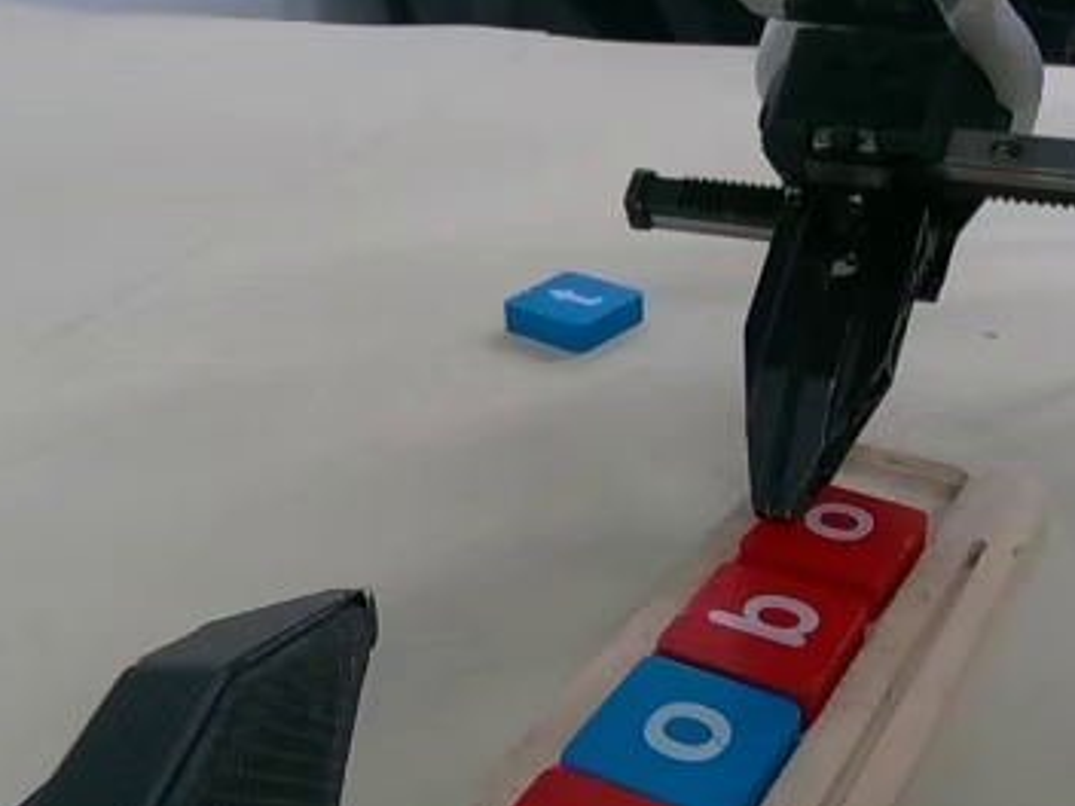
For a 0.76 inches opening, is the blue block at (688, 740) narrow enough?
A: Yes
B: No
B
